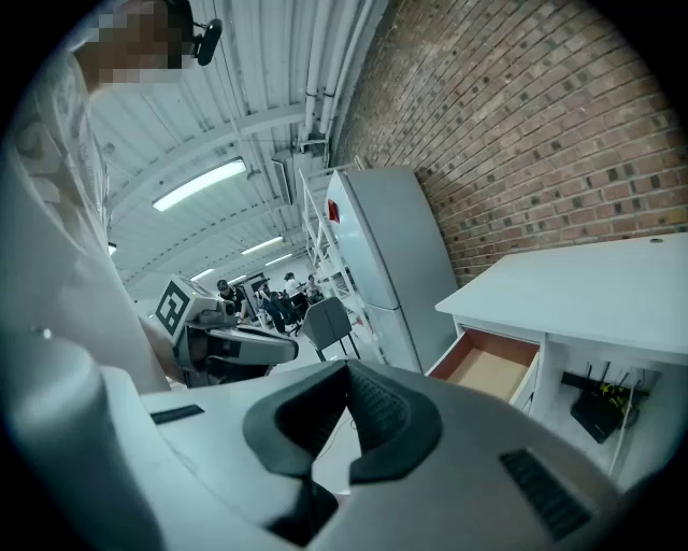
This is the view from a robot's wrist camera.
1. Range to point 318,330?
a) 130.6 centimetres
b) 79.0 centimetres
a) 130.6 centimetres
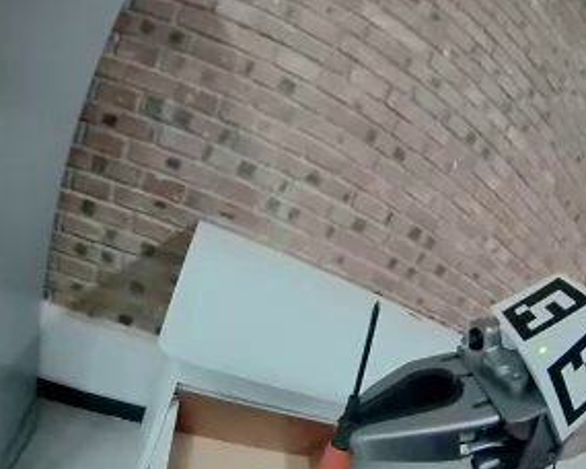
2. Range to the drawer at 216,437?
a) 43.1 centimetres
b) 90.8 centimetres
a) 43.1 centimetres
